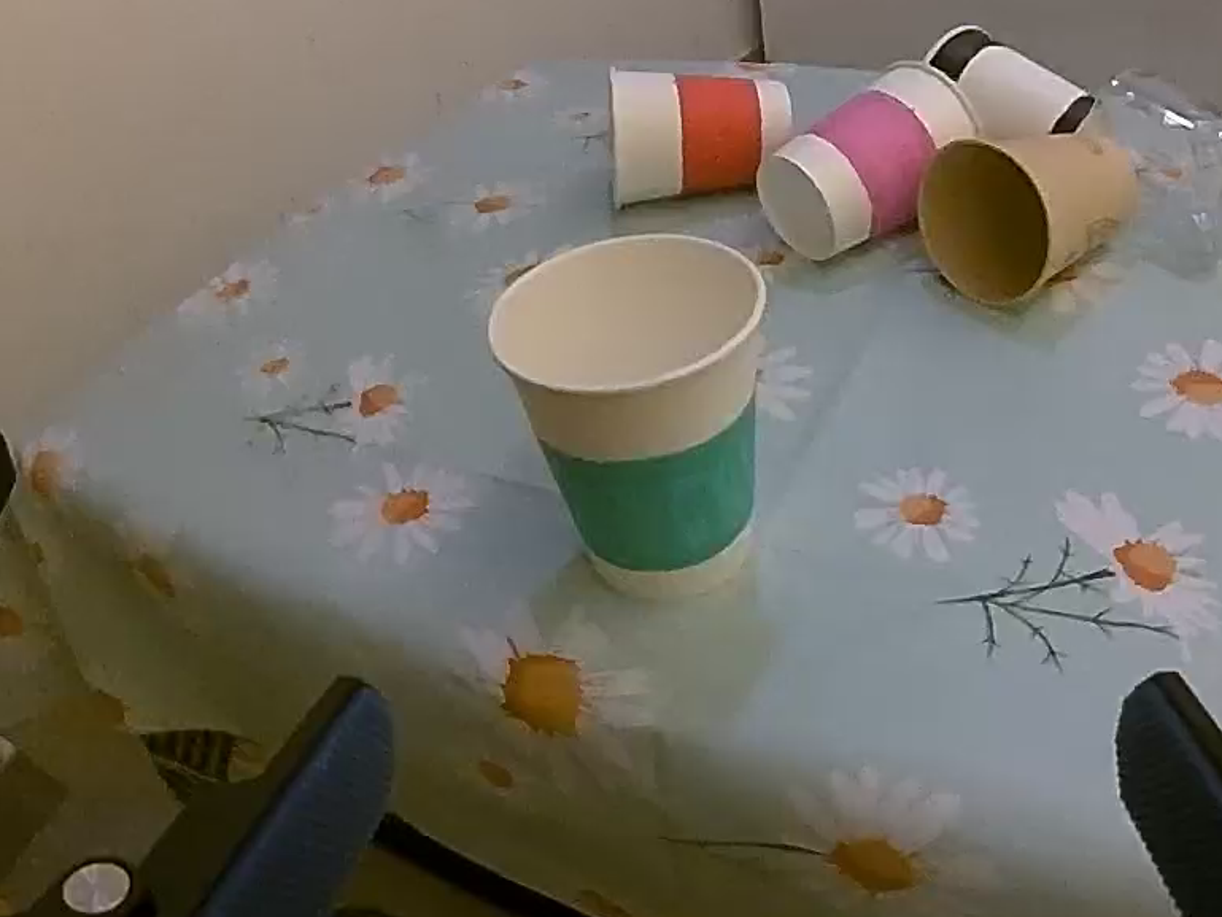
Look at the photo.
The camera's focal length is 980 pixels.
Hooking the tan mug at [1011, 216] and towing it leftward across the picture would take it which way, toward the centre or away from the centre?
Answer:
Toward the centre.
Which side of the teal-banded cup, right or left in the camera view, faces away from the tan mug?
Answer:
Left.
